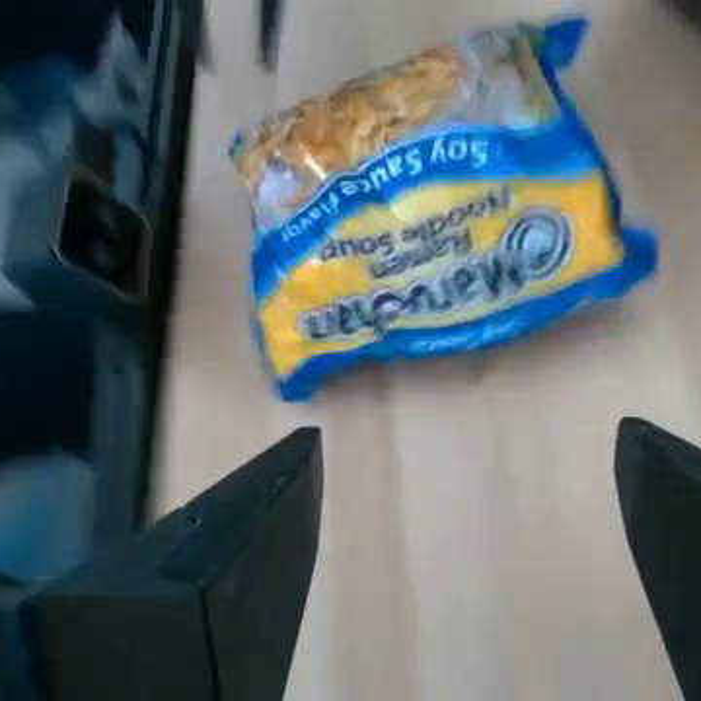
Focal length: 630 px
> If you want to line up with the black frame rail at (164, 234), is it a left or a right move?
left
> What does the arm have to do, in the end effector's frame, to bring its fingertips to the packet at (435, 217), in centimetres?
left: 0.2, then up: 2.7, then forward: 9.4
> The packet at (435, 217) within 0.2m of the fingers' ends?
Yes
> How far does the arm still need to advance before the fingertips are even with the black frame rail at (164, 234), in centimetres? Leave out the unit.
18.3
